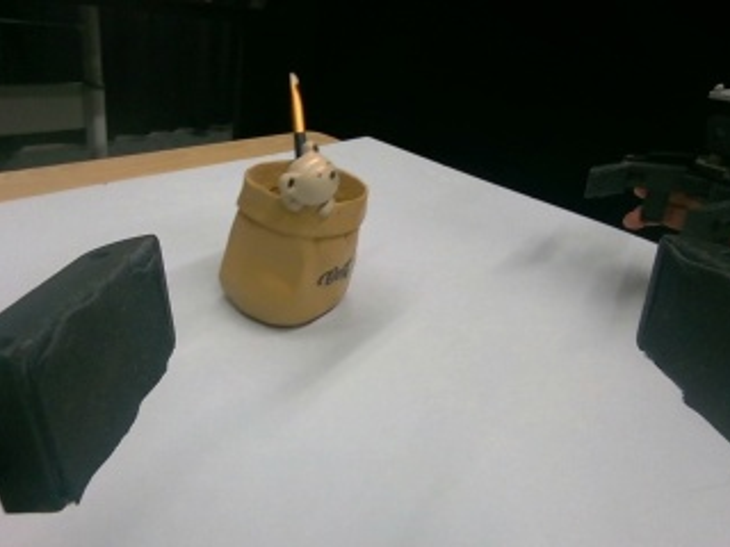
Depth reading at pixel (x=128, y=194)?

roughly 404 mm

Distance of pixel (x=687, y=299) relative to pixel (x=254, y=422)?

roughly 192 mm

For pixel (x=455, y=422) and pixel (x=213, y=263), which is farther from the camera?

pixel (x=213, y=263)

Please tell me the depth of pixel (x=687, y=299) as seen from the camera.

roughly 79 mm

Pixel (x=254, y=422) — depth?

roughly 228 mm

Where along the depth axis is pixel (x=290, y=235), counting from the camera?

roughly 265 mm

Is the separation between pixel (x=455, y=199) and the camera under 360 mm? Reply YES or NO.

NO

